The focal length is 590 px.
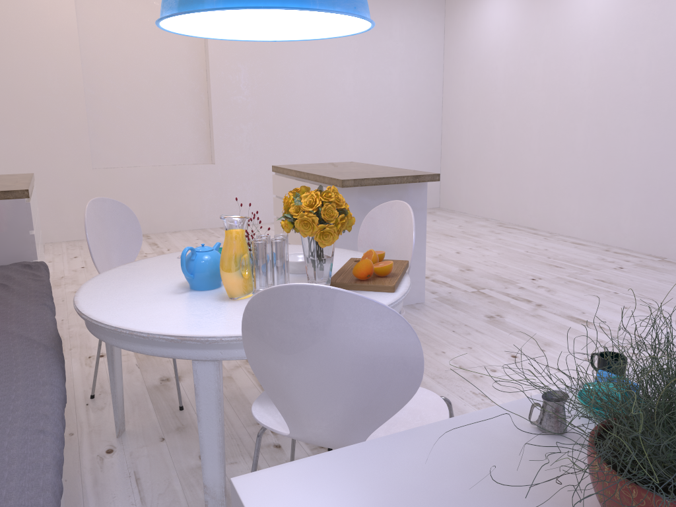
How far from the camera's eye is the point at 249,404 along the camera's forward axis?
97.6 inches

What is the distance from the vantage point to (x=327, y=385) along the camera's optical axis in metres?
1.27

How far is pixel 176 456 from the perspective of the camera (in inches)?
82.8

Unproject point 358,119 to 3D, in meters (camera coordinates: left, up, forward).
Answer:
(-0.25, 1.60, 6.97)

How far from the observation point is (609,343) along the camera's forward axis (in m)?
3.09

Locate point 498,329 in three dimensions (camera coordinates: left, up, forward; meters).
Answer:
(-0.90, -0.43, 3.30)

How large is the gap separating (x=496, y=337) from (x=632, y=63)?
3186mm

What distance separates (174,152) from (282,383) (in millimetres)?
5376

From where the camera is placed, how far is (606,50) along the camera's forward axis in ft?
17.0

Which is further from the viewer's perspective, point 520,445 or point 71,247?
point 71,247

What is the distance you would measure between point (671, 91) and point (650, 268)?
1435 millimetres

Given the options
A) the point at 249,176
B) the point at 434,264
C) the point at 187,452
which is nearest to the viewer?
the point at 187,452

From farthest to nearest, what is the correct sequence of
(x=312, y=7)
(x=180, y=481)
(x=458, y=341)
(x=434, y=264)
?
(x=434, y=264) → (x=458, y=341) → (x=180, y=481) → (x=312, y=7)

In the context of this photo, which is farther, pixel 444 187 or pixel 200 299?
pixel 444 187

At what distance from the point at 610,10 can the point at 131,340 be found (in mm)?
5138

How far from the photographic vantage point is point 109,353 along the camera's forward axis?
2.14m

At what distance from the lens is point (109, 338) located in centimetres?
167

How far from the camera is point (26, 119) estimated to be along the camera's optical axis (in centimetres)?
549

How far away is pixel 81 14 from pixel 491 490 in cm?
607

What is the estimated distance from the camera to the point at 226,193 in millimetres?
6460

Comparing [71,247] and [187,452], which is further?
[71,247]

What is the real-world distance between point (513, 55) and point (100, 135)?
437 centimetres

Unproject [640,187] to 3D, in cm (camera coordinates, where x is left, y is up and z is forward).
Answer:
(-260, 56, 503)
